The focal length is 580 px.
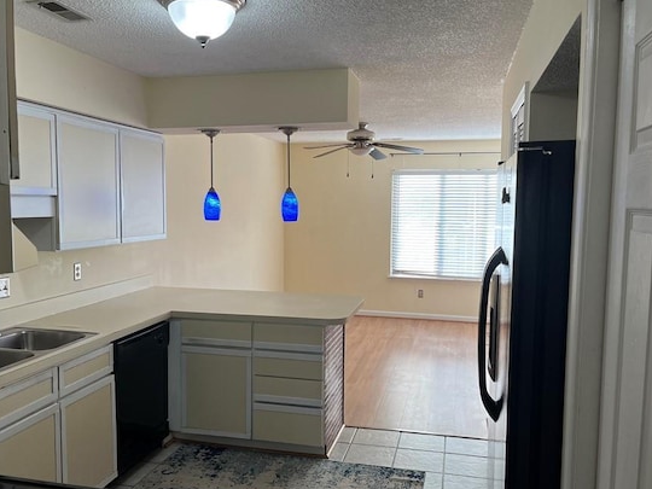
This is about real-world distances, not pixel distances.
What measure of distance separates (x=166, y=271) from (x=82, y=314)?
1.35m

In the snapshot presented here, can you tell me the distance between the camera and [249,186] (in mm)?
6774

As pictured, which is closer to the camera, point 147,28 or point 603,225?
point 603,225

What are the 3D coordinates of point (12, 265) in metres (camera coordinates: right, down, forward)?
(-0.45, 0.03, 0.82)

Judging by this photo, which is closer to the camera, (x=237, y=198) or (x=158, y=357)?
(x=158, y=357)

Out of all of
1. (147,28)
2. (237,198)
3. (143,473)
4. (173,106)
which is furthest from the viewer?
(237,198)

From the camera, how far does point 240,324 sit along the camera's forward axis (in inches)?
143

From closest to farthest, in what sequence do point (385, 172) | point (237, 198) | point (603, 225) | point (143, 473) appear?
1. point (603, 225)
2. point (143, 473)
3. point (237, 198)
4. point (385, 172)

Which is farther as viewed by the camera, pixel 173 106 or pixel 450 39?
pixel 173 106

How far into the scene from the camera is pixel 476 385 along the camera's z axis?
5.19 metres

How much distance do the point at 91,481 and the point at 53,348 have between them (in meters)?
0.71

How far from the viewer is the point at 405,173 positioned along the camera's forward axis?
26.5ft

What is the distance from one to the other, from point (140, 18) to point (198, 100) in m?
1.24

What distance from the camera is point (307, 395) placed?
3.59 m

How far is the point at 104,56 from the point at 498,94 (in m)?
2.83

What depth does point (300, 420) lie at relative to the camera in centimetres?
361

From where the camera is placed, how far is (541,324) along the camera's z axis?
4.96 ft

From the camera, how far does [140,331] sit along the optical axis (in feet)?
11.0

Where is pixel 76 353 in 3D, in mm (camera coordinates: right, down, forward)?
(-1198, 522, 2749)

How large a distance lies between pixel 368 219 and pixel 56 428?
6013mm

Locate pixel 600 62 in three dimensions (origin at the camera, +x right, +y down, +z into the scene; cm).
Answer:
(59, -39, 129)

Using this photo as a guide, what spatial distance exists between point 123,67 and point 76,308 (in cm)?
156

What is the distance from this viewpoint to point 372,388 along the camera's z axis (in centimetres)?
510
